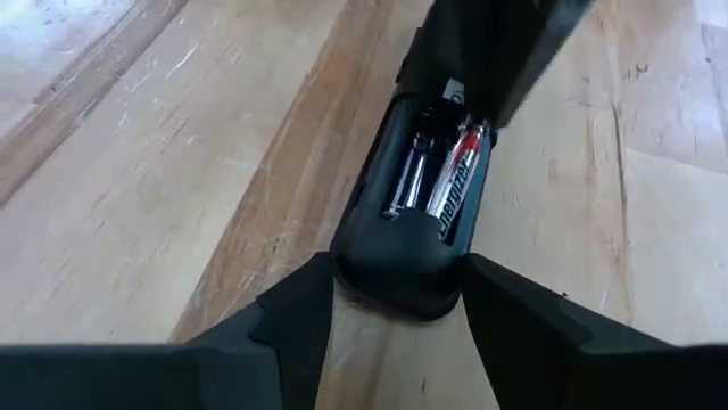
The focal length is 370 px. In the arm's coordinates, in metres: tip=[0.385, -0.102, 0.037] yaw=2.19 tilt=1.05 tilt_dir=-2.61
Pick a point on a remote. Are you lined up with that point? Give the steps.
Remote: at (400, 234)
Spot straight below the gripper: (400, 273)
Offset right in the image ≈ -0.002 m
Offset up in the image ≈ 0.006 m
Image right, in the arm's axes = (cos(yaw), sin(yaw)) = (cos(2.19), sin(2.19)) = (-0.580, 0.814)
Image up, in the arm's axes = (-sin(yaw), cos(yaw)) = (-0.814, -0.580)
Move = offset right × image right + offset up × image up = -0.002 × (-0.580, 0.814) + 0.006 × (-0.814, -0.580) = (-0.004, -0.005) m
Target = tip + move = (0.385, -0.102) + (-0.004, -0.005) = (0.381, -0.107) m
Length of the move = √((-0.004)² + (-0.005)²) = 0.006 m
Lined up (within 0.02 m)? 0.006 < 0.02, so yes
